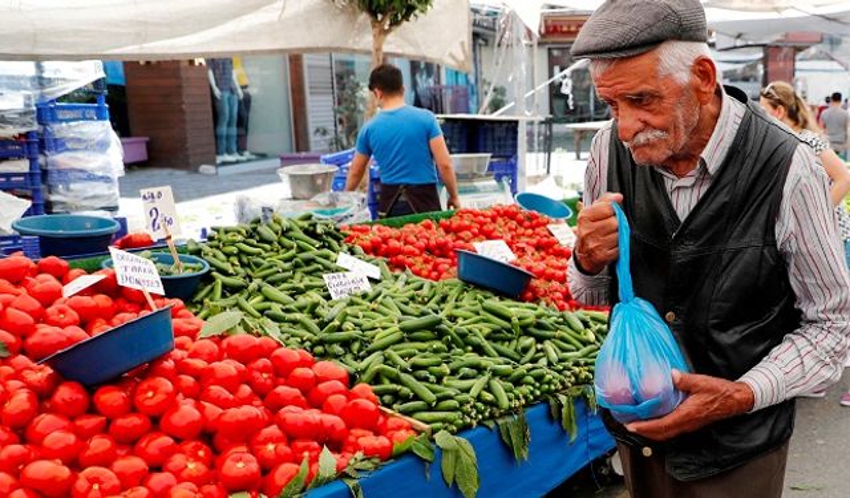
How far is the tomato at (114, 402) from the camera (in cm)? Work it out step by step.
Edge pixels: (92, 402), (131, 402)
Actual size: about 12.2 cm
Apparent size = 131 - 92 = 39 px
Focal length: about 820 px
Distance = focal length * actual size / apparent size = 820 * 12.2 / 39 = 256.5 cm
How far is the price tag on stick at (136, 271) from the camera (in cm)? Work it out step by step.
Edge pixels: (109, 248), (164, 294)
Actual size: about 26.5 cm
Apparent size = sqrt((164 - 109)^2 + (294 - 248)^2) = 72 px
Distance = focal length * actual size / apparent size = 820 * 26.5 / 72 = 301.8 cm
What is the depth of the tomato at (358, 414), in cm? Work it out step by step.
Edge pixels: (340, 414), (381, 414)
Actual size: about 15.2 cm
Apparent size = 381 - 340 = 41 px
Distance = focal length * actual size / apparent size = 820 * 15.2 / 41 = 304.0 cm
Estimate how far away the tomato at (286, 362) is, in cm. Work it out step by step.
Edge pixels: (273, 366), (300, 353)
Actual size: about 11.4 cm
Apparent size = sqrt((300 - 273)^2 + (366 - 353)^2) = 30 px
Distance = focal length * actual size / apparent size = 820 * 11.4 / 30 = 311.6 cm
